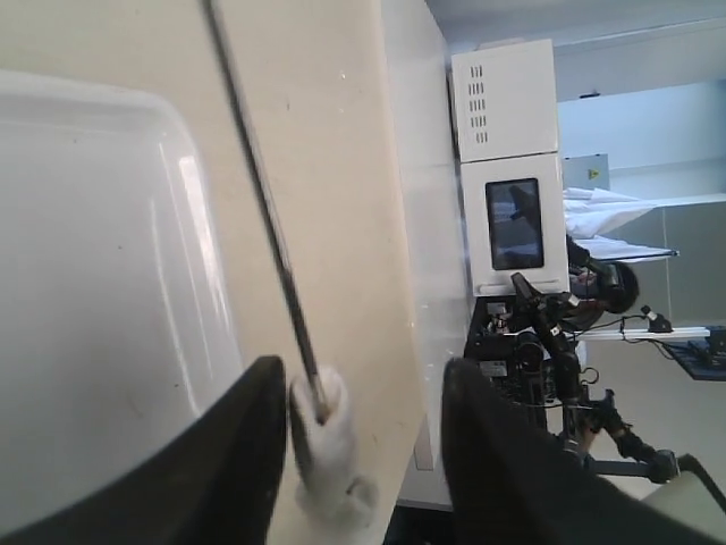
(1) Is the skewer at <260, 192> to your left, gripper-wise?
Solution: yes
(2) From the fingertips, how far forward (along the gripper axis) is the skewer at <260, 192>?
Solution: 9.1 inches
